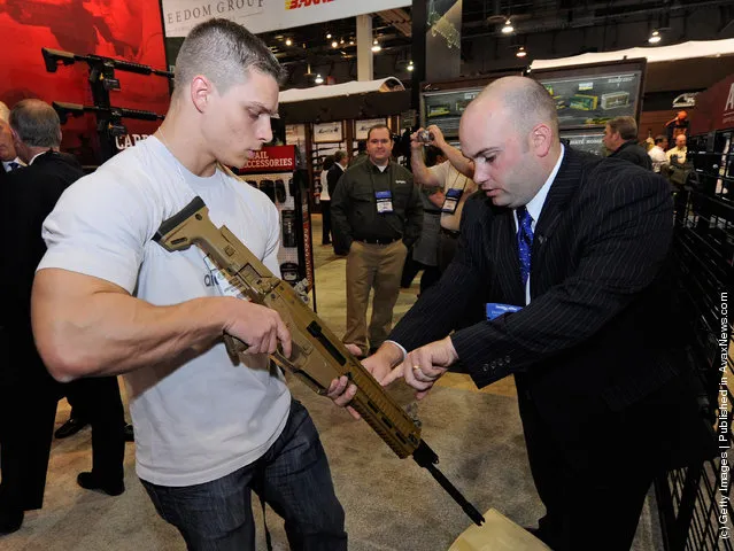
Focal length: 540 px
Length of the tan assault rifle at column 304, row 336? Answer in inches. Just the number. 33.1
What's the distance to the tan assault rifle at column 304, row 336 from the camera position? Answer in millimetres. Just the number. 1050
